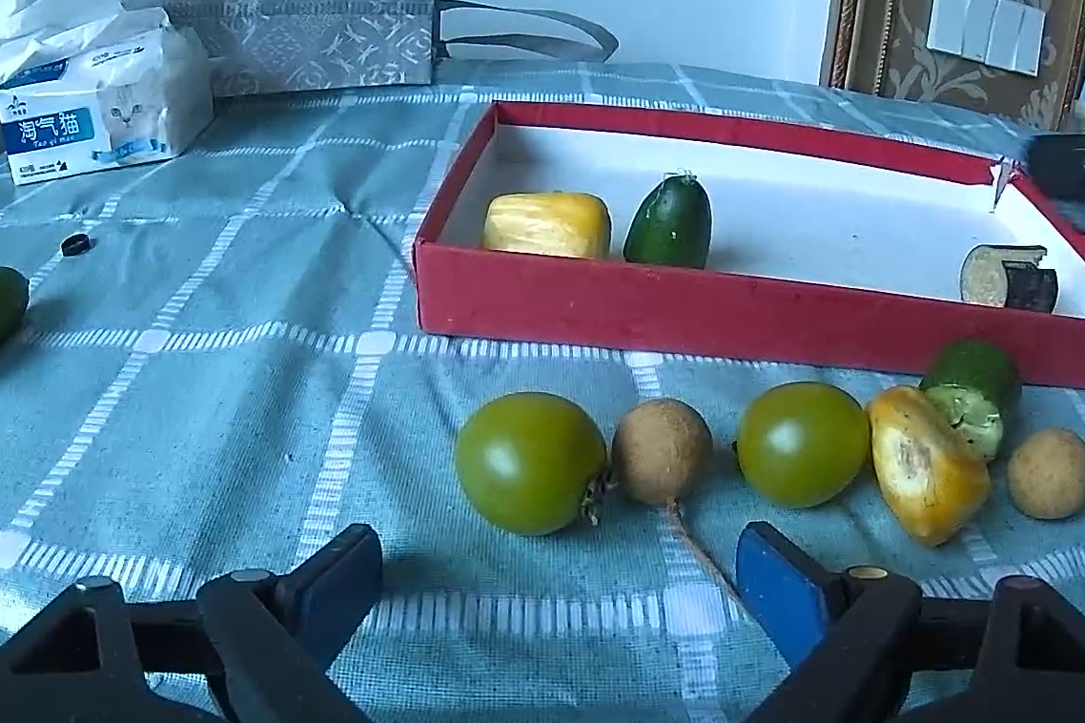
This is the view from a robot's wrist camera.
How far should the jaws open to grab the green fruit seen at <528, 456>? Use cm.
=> 3.4 cm
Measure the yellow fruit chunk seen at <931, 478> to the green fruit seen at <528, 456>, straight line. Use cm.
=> Around 9.7 cm.
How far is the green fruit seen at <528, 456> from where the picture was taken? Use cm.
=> It's roughly 15.8 cm from the lens.
